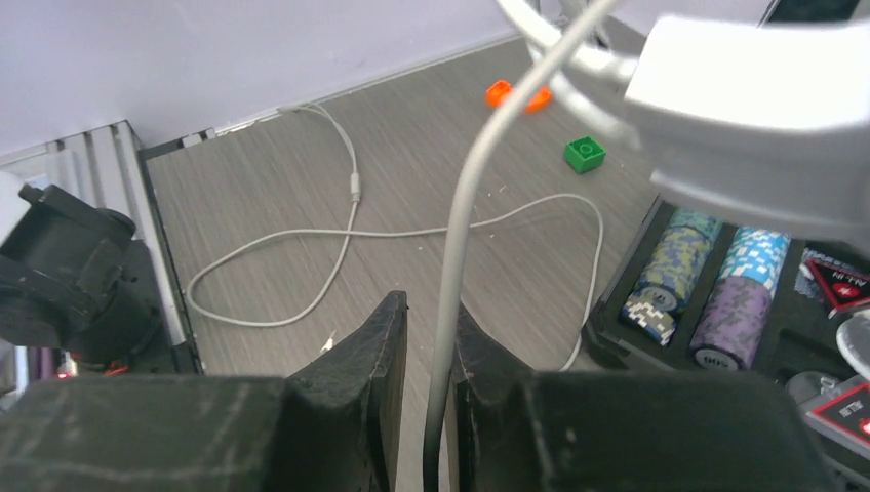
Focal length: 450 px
**If you counted objects on each side of the photo's vertical midline, which side's count, right or left, would leave out the black case at (x=798, y=338)?
Options: left | right**
left

**If you cut the picture in two and binned the half with the green block at (x=584, y=153), which half, left or right, did you bin?
Options: left | right**
right

**If the black case at (x=798, y=338) swapped spots with whatever lies at the centre of the frame, would the centre item head right or left?
Options: right | left**
right

